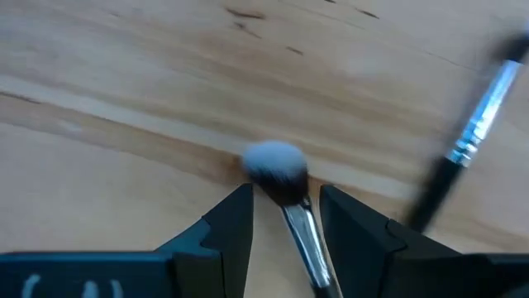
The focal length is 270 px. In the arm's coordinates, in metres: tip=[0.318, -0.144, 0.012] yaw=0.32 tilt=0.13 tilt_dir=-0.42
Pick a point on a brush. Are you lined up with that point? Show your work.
Brush: at (284, 186)
Spot straight below the gripper: (291, 198)
Gap right in the picture ≈ -0.003 m
Gap up in the picture ≈ 0.009 m
Picture right, in the arm's axes = (cos(yaw), sin(yaw)) = (cos(0.32), sin(0.32)) = (0.949, 0.315)
Picture up, in the arm's axes = (-sin(yaw), cos(yaw)) = (-0.315, 0.949)
Move = gap right × picture right + gap up × picture up = -0.003 × (0.949, 0.315) + 0.009 × (-0.315, 0.949) = (-0.006, 0.008) m
Target = tip + move = (0.318, -0.144) + (-0.006, 0.008) = (0.312, -0.136) m
Length of the move = √((-0.006)² + 0.008²) = 0.010 m
Lined up (within 0.02 m)? 0.010 < 0.02, so yes
